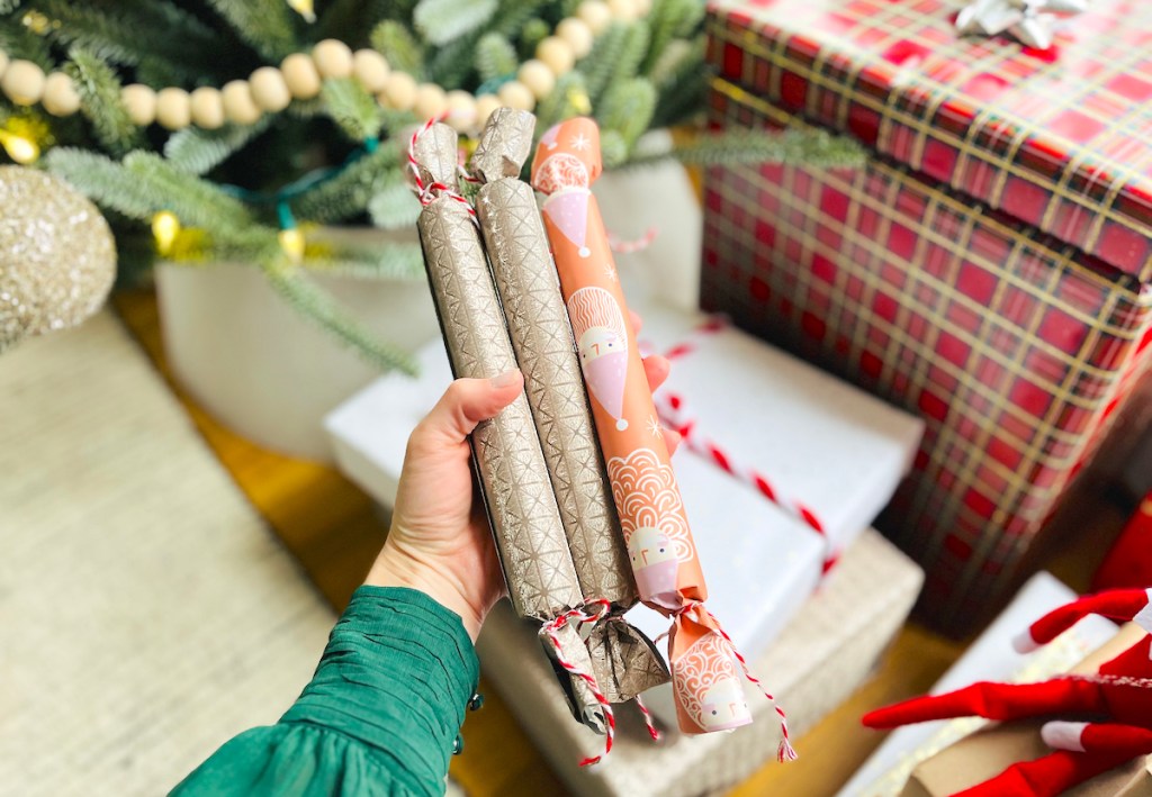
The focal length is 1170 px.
Side to side, the width of the orange santa cracker at (633, 436) is about 3.3 cm.
The span of the orange santa cracker at (633, 436) along its longest direction is 35.4 cm.
A string stretched from the white planter at (278, 347) to the orange santa cracker at (633, 436) would measure 47.6 cm.
Of the two, the orange santa cracker at (633, 436) and the white planter, the one nearest the camera is the orange santa cracker.
The camera sees the white wrapped gift at (783, 423) at a depth of 92.2 cm.
